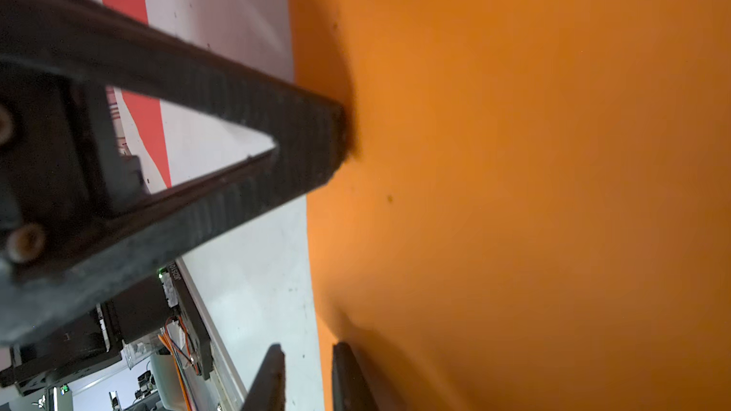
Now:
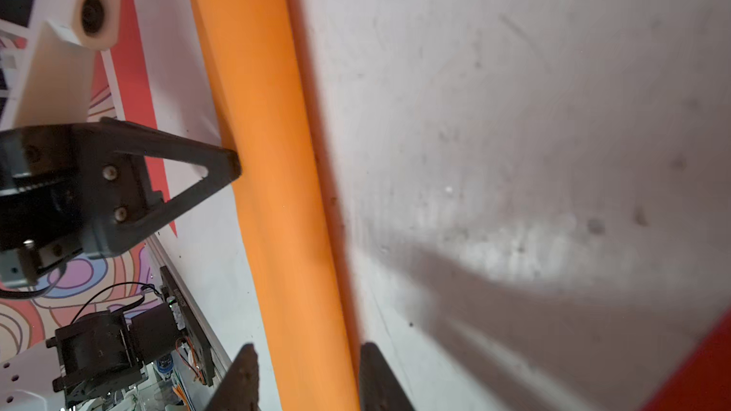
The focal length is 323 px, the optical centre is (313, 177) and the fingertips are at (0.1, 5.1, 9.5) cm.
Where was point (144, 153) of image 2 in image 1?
[105, 78]
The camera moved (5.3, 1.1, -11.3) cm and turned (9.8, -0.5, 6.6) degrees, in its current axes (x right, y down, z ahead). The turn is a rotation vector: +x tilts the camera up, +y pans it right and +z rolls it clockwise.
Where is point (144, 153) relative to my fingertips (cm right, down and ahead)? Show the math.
Same point in image 1: (105, 78)
Lens distortion: small
Without the rotation = (105, 78) rotated by (-9.8, 0.5, -6.6) degrees = (109, 159)
Disparity in x = 109 - 144 = -35 px
Pixels from centre = 109 - 313 = -204 px
Depth = (focal length * move right - pixels from centre * move ahead) / disparity = (323 * 5.3 - (-204) * (-11.3)) / (-35) = (1711.9 - 2305.2) / (-35) = -593.3 / (-35) = 17.0 cm
Right of the camera = (x - centre x) * depth / focal length = (144 - 313) * 17.0 / 323 = -8.9 cm
Down from the camera = (y - centre y) * depth / focal length = (153 - 177) * 17.0 / 323 = -1.3 cm
Offset = (right, down, depth) - fingertips = (-8.9, -1.3, 17.0) - (0.1, 5.1, 9.5) = (-9.0, -6.4, 7.5) cm
Would the fingertips close on that exact spot? no
